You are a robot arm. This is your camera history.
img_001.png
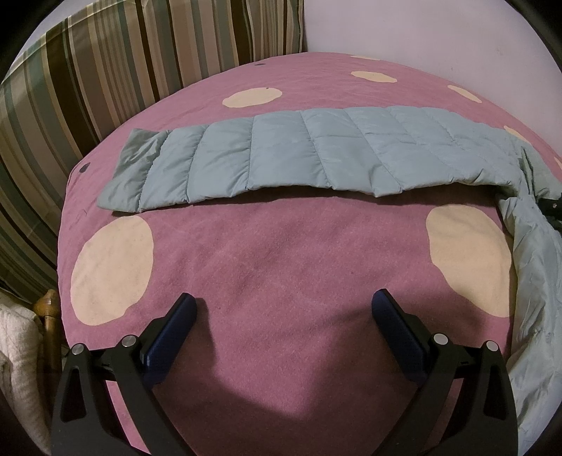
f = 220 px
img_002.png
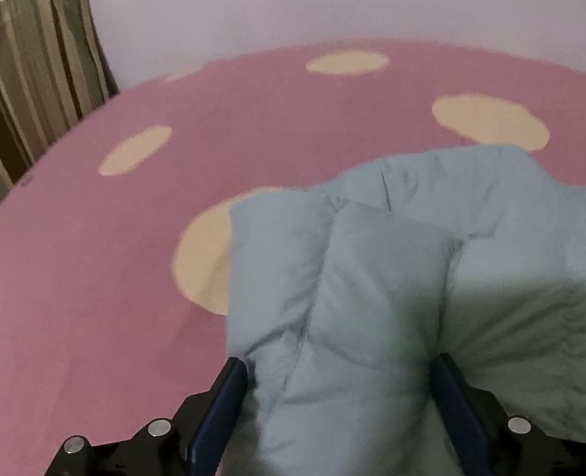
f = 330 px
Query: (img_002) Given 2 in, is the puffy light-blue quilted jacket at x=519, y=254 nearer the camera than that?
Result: No
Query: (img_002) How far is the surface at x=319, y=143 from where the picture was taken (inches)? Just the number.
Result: 9.7
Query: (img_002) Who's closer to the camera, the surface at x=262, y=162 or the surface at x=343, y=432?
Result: surface at x=343, y=432
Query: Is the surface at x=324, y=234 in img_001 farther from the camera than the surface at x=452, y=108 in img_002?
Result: No
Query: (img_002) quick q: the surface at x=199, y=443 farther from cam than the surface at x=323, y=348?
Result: No
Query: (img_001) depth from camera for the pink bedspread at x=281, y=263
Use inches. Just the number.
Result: 4.5
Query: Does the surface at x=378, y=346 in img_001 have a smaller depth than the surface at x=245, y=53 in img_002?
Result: Yes
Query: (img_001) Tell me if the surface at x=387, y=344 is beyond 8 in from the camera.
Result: No
